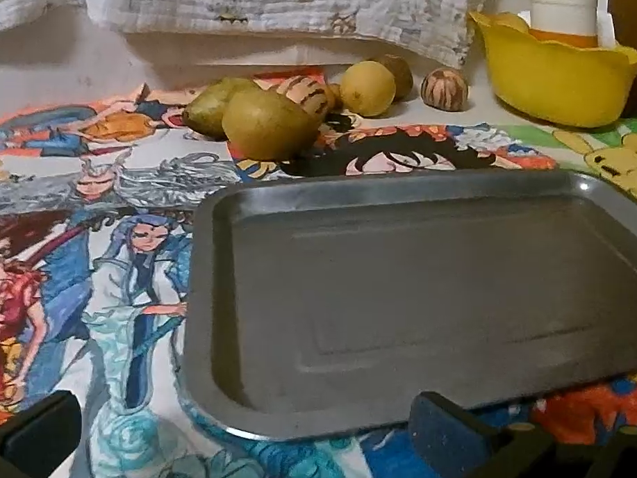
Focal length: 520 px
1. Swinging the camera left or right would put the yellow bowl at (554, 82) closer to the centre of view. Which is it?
Right
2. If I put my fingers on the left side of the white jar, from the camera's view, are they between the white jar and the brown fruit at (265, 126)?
Yes
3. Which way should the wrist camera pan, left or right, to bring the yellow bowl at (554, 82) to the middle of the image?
Right
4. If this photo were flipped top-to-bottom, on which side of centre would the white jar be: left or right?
Right
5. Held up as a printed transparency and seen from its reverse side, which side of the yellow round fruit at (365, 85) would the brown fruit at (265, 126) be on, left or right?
Right
